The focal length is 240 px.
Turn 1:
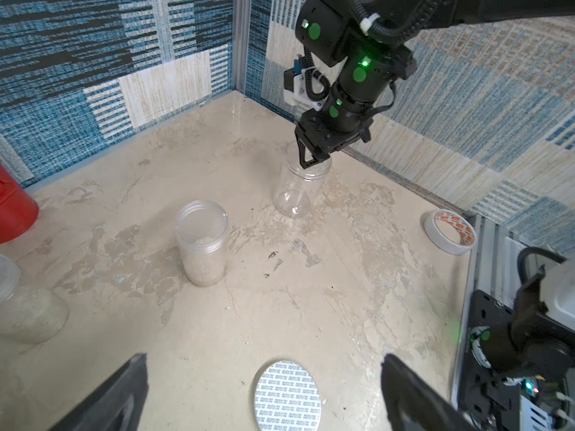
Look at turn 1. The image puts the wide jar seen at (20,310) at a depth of 0.231 meters.
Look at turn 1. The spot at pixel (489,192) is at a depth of 0.571 meters.
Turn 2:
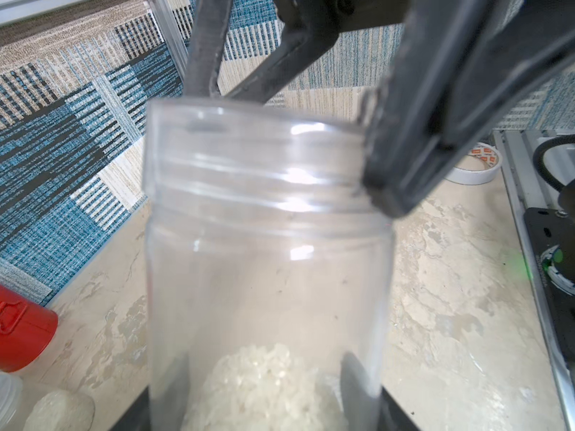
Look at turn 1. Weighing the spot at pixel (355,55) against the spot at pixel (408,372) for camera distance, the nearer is the spot at pixel (408,372).
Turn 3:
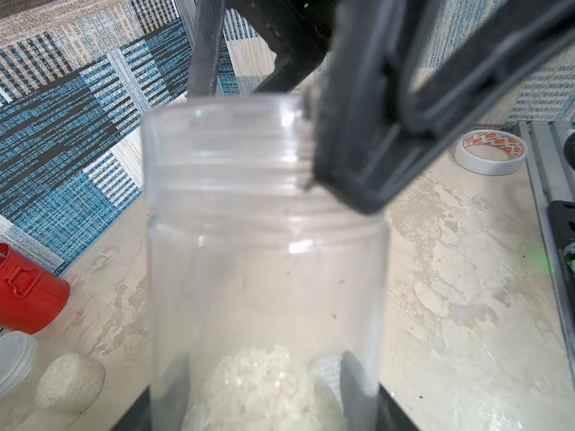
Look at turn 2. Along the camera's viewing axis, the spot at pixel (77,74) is 0.441 meters out.
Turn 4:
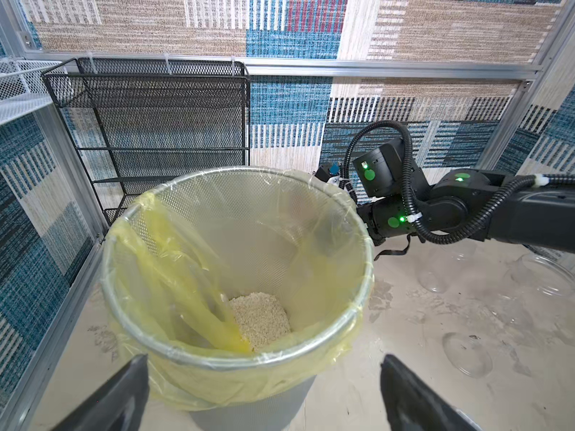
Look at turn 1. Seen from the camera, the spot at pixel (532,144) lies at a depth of 0.489 meters.
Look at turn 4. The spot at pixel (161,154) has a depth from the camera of 0.586 meters.
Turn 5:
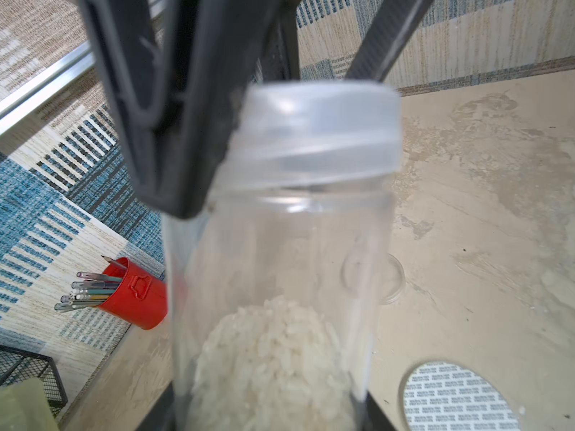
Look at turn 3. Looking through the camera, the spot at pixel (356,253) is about 0.068 meters away.
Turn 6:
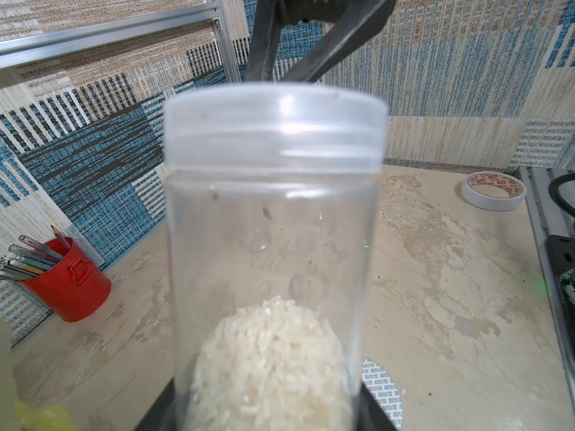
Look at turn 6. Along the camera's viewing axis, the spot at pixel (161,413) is 0.063 meters out.
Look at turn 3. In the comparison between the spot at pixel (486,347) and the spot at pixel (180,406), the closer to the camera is the spot at pixel (180,406).
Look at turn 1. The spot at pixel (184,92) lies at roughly 0.615 meters from the camera.
